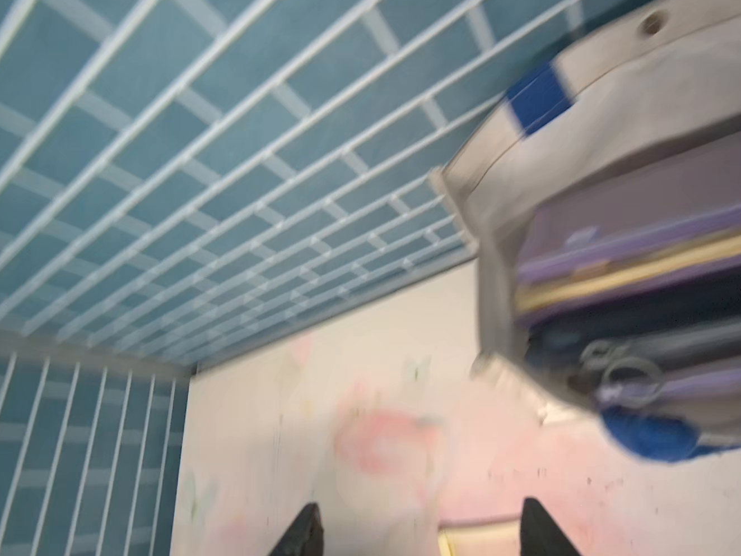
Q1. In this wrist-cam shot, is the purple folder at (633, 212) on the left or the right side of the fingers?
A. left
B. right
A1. B.

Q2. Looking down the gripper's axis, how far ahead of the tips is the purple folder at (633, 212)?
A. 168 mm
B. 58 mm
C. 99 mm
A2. A.

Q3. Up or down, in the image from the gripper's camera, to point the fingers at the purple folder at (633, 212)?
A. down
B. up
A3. B.

